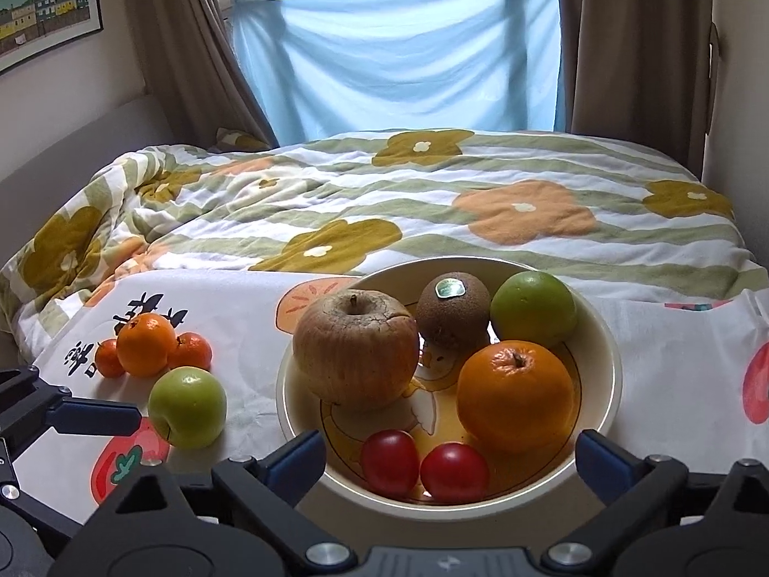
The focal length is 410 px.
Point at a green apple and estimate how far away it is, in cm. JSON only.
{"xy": [188, 402], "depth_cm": 21.2}
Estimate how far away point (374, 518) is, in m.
0.200
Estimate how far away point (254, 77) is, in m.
1.362
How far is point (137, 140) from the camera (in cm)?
117.4
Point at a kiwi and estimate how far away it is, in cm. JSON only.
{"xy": [452, 320], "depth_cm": 25.4}
